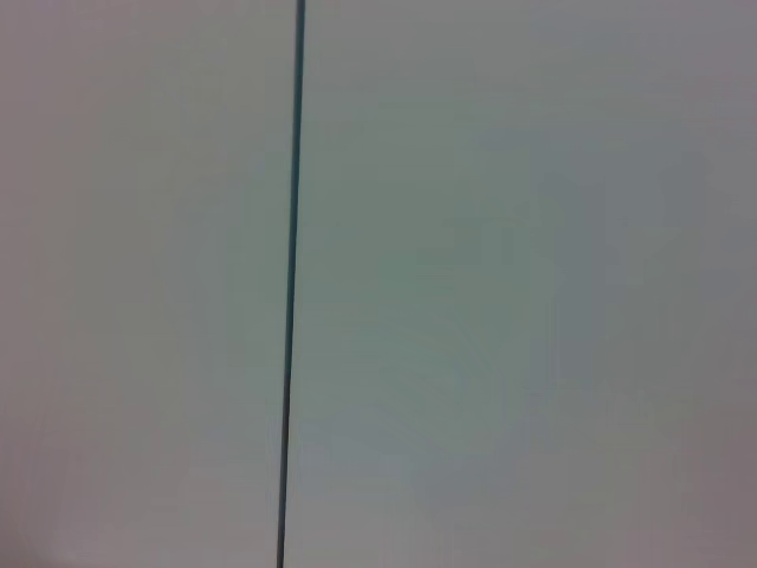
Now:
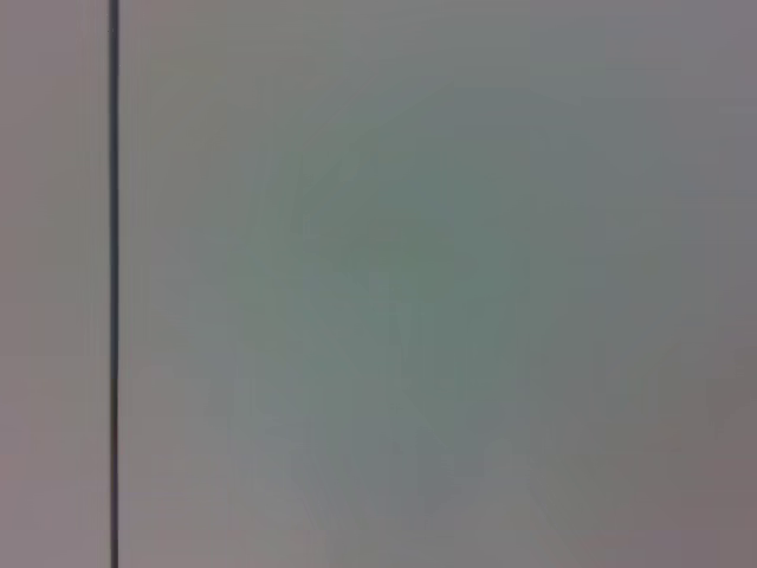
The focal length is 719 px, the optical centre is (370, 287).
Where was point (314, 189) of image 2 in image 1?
[469, 203]
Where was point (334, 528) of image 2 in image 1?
[485, 534]
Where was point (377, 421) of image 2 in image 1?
[529, 427]
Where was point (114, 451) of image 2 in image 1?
[283, 448]
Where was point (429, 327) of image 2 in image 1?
[581, 334]
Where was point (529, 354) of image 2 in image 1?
[683, 362]
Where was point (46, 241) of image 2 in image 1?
[235, 254]
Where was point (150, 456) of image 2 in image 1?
[315, 453]
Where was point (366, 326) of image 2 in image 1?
[517, 332]
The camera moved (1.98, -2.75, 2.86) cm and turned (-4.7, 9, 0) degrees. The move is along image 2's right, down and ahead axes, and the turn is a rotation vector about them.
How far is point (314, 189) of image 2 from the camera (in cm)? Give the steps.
Same point in image 1: (469, 203)
Lens distortion: small
With the camera's turn undone = (469, 203) rotated by (4.7, -9, 0) degrees = (356, 143)
Disparity in y = 143 − 189 = -46 px
Pixels from centre = 143 − 287 = -144 px
Depth = (focal length × move down − pixels from centre × move ahead) ÷ disparity = (719 × (-2.75) − (-144) × 2.86) ÷ (-46) = (-1977.25 − (-411.84)) ÷ (-46) = -1565.41 ÷ (-46) = 34.0 cm
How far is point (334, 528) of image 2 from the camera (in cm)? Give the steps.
Same point in image 1: (485, 534)
Lens distortion: small
With the camera's turn undone = (485, 534) rotated by (4.7, -9, 0) degrees = (370, 467)
Disparity in y = 467 − 528 = -61 px
Pixels from centre = 467 − 287 = 180 px
Depth = (focal length × move down − pixels from centre × move ahead) ÷ disparity = (719 × (-2.75) − 180 × 2.86) ÷ (-61) = (-1977.25 − 514.8) ÷ (-61) = -2492.05 ÷ (-61) = 40.9 cm
